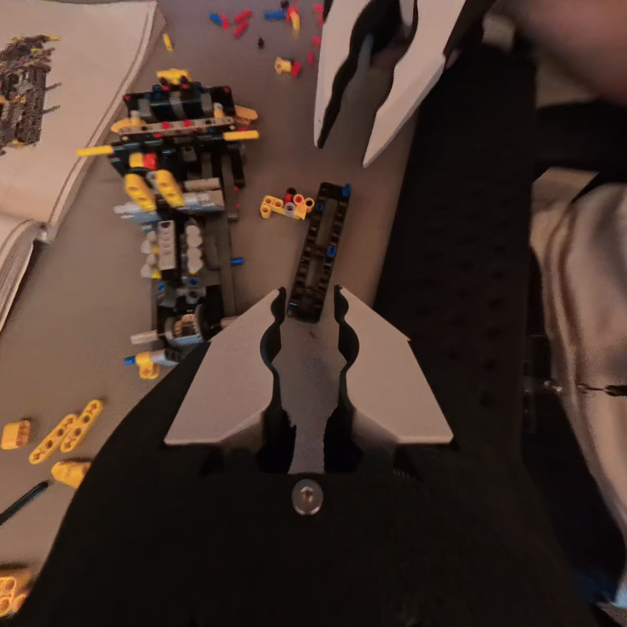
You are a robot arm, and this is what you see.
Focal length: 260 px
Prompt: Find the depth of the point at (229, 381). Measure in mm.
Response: 78 millimetres.

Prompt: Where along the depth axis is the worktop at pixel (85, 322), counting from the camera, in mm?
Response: 183 millimetres.

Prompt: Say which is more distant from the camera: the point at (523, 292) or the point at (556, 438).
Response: The point at (556, 438).

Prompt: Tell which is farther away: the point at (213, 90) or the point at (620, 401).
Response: The point at (213, 90).

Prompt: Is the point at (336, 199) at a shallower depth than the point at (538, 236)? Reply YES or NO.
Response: YES.

